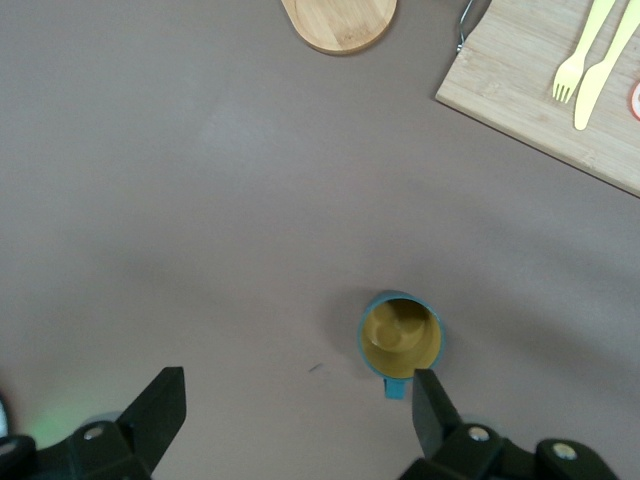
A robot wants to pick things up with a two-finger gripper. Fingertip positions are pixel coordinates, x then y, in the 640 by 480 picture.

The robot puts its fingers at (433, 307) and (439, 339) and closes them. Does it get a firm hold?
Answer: No

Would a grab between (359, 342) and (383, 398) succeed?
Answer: Yes

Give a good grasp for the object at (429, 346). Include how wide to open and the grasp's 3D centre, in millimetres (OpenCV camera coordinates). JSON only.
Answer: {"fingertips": [[352, 338], [399, 407]], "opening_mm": 87, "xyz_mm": [56, 136, 412]}

